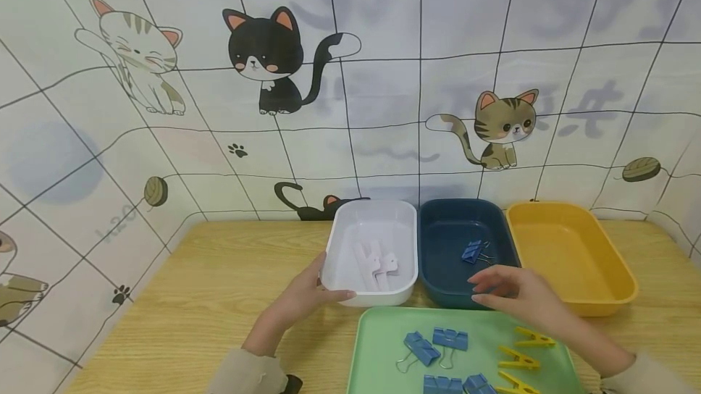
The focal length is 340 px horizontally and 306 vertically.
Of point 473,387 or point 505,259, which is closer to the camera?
point 473,387

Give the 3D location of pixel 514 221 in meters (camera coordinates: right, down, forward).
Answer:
(0.320, 0.053, 0.643)

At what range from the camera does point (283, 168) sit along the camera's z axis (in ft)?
2.147

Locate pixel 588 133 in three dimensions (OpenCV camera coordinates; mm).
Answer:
(418, -124, 557)

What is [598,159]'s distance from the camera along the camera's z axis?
0.583m

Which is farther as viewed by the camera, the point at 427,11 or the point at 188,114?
the point at 188,114

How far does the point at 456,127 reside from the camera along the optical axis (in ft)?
1.868

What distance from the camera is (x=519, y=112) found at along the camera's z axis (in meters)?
0.538

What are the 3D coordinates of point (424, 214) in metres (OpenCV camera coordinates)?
(0.153, 0.040, 0.698)

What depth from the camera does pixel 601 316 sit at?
1.602 feet

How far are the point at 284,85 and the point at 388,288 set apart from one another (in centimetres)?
40.3

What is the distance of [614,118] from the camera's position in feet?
1.745

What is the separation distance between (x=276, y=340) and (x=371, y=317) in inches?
6.55

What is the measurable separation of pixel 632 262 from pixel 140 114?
90.4 cm

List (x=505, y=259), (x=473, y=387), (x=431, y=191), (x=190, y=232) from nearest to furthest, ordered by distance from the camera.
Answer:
(x=473, y=387) < (x=505, y=259) < (x=431, y=191) < (x=190, y=232)

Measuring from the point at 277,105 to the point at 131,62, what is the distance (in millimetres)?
213

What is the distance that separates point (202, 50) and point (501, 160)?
0.516 meters

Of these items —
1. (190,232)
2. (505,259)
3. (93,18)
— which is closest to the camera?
(93,18)

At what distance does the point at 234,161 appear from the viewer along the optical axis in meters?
0.655

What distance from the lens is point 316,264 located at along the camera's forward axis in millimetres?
551

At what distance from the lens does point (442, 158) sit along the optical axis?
0.610m

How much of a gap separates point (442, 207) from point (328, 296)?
0.314 m

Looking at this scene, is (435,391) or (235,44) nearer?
(435,391)
